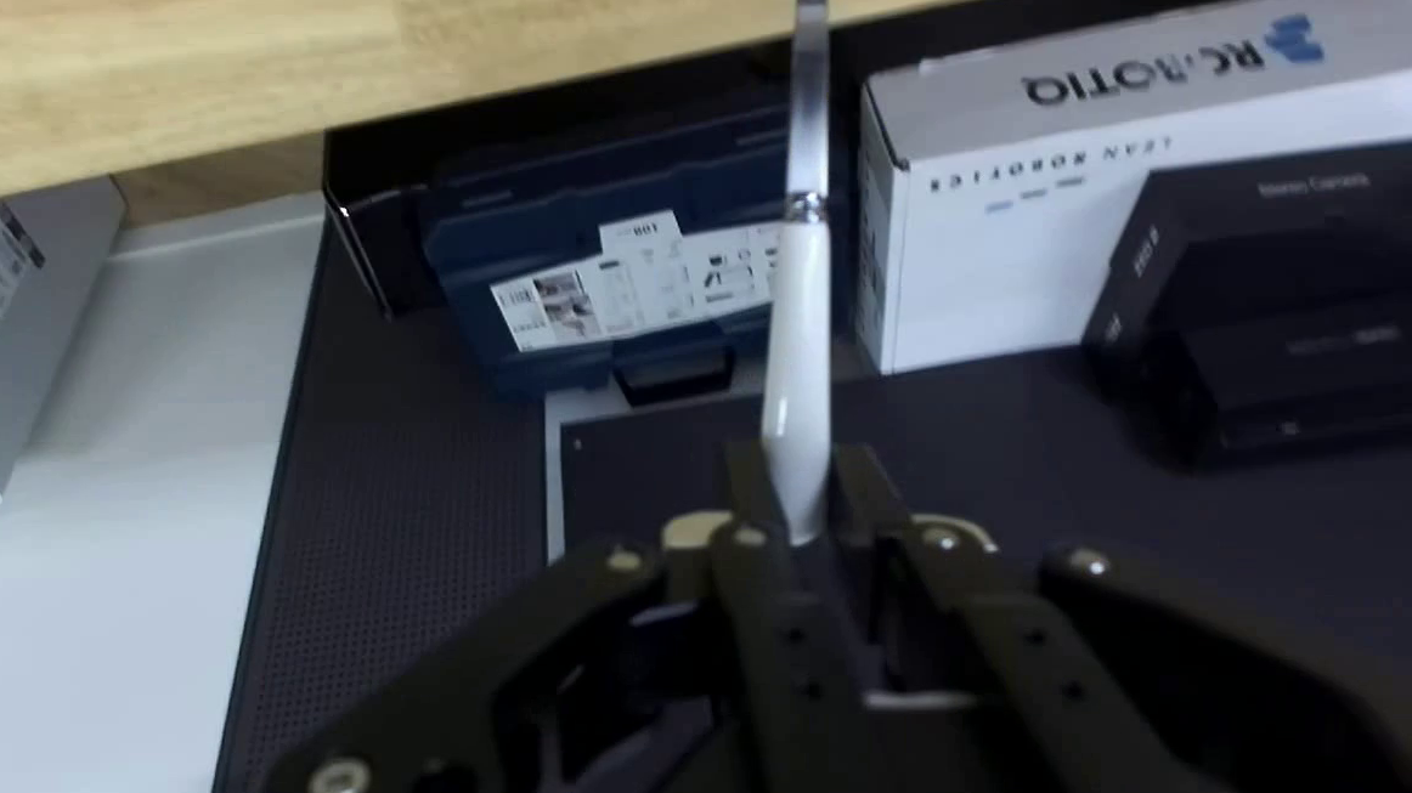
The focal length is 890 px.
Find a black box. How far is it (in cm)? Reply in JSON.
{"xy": [1247, 334], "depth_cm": 69.7}
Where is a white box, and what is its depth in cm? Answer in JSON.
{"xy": [1020, 134], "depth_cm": 65.4}
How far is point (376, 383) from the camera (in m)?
1.060
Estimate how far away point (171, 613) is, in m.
0.932
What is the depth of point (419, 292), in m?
0.915
